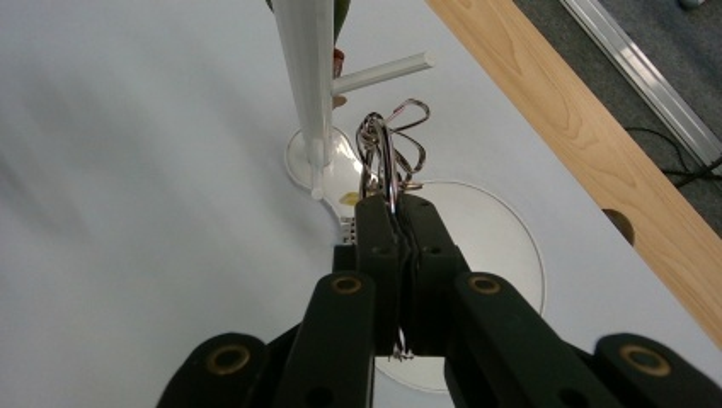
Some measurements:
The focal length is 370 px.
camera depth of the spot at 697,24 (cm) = 109.6
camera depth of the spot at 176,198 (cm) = 30.4
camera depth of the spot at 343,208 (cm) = 30.0
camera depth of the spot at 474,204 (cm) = 30.9
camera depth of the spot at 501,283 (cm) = 7.4
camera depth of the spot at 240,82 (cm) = 32.1
